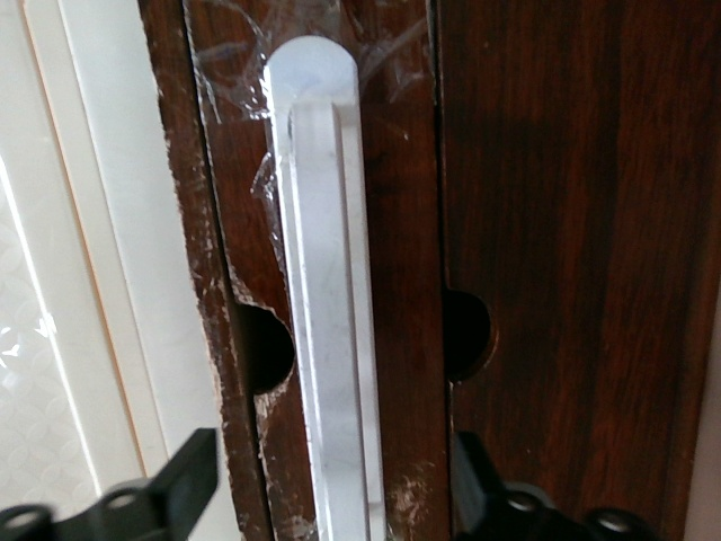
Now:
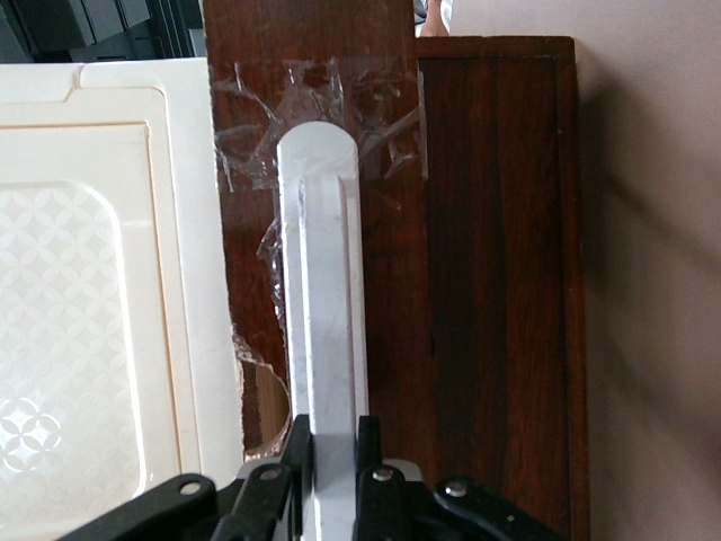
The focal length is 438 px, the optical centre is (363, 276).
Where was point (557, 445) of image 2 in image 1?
[653, 460]
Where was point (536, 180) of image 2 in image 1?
[680, 74]
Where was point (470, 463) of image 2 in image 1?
[535, 484]
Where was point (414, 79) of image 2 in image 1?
out of view
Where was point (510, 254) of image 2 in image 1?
[622, 198]
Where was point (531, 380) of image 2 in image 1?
[629, 379]
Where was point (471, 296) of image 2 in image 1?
[556, 264]
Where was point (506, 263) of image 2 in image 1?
[614, 212]
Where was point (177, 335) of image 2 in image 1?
[120, 323]
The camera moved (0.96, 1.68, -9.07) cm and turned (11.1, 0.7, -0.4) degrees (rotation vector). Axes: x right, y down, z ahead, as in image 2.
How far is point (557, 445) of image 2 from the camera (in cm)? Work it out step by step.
Match in image 1: (653, 460)
Lens distortion: small
With the camera's turn undone = (653, 460) rotated by (-11.1, -0.7, 0.4) degrees = (675, 570)
Shift in y = 570 - 445 = 125 px
Pixels from centre = 570 - 276 = 294 px
Depth = (focal length * move down - pixels from centre * move ahead) / shift = (438 * 1.68 - 294 * (-9.07)) / 125 = (735.84 - (-2666.58)) / 125 = 3402.42 / 125 = 27.2 cm
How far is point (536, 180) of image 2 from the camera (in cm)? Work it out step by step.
Match in image 1: (680, 74)
Lens distortion: small
With the camera's turn undone = (680, 74) rotated by (-11.1, -0.7, 0.4) degrees = (653, 173)
Shift in x = 653 - 536 = 117 px
Pixels from centre = 653 - 363 = 290 px
Depth = (focal length * move right - pixels from centre * move ahead) / shift = (438 * 0.96 - 290 * (-9.07)) / 117 = (420.48 - (-2630.3)) / 117 = 3050.78 / 117 = 26.1 cm
